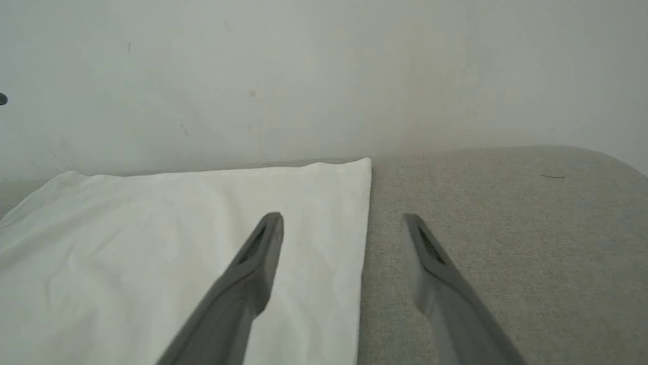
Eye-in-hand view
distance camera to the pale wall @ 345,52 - 0.410 m
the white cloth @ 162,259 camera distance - 0.235 m
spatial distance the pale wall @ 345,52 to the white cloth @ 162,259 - 0.324 m
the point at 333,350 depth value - 0.162 m
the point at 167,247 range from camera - 0.246 m
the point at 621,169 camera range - 0.301 m
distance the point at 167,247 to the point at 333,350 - 0.156 m
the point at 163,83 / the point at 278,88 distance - 0.170 m
